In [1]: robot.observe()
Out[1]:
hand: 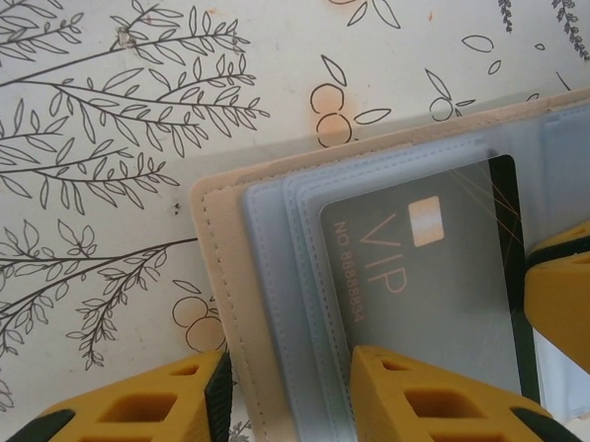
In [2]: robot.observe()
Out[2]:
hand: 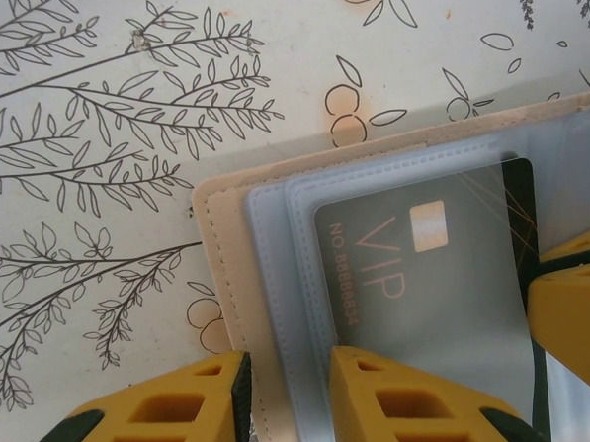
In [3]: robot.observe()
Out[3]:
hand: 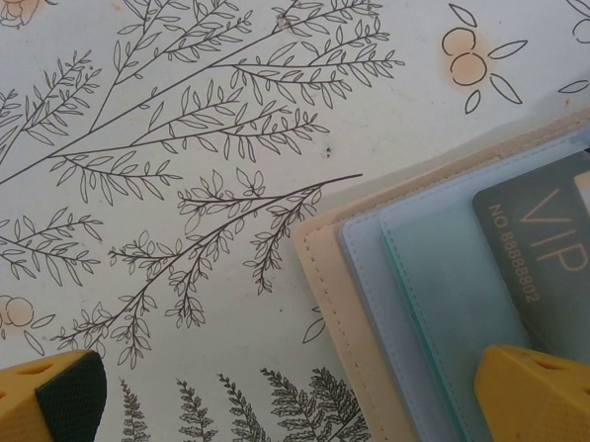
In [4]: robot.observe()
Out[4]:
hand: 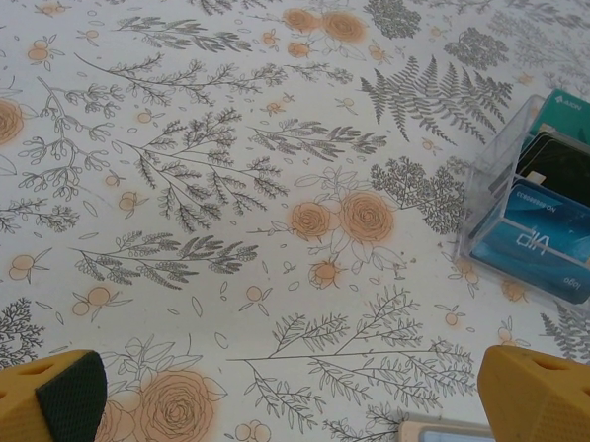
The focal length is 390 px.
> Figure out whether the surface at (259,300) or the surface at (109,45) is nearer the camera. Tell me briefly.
Should be the surface at (259,300).
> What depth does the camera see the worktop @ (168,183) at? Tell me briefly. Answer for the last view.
Its depth is about 0.258m.
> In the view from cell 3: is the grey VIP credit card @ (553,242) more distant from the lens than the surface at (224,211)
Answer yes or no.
no
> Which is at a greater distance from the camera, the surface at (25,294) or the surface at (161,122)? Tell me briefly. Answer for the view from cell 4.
The surface at (161,122) is the farther one.
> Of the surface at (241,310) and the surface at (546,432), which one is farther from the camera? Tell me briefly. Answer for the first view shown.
Looks like the surface at (241,310).
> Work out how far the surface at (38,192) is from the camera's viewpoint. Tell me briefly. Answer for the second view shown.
I'd say 0.086m.
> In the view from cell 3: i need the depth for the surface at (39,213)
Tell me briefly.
About 0.118m.
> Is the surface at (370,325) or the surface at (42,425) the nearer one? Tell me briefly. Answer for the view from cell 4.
The surface at (42,425) is closest.
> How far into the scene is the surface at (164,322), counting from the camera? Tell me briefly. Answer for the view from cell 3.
Close to 0.114m.
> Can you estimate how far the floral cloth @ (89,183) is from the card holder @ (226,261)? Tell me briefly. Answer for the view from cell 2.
roughly 0.037m
